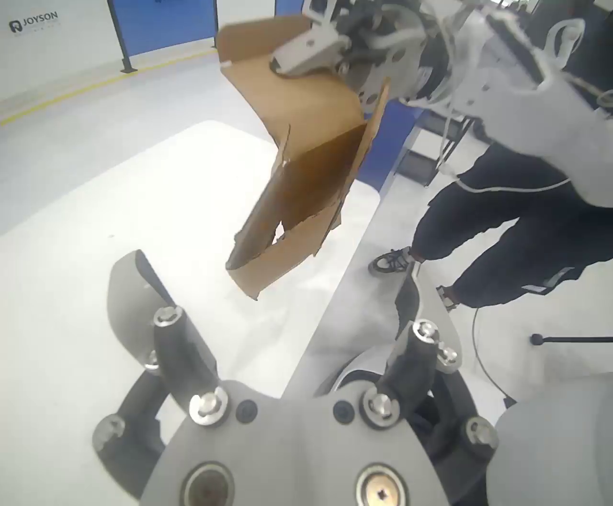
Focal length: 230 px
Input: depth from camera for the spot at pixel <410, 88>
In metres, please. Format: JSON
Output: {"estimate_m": 0.198}
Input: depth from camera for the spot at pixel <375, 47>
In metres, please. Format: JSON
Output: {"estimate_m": 0.150}
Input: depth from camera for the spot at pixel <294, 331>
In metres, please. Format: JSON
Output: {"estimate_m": 0.364}
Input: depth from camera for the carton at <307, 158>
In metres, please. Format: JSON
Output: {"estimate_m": 0.140}
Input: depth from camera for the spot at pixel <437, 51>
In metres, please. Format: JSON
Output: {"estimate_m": 0.180}
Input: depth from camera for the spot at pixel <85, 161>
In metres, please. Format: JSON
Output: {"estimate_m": 1.536}
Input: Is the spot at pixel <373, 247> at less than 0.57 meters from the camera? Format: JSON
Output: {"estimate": false}
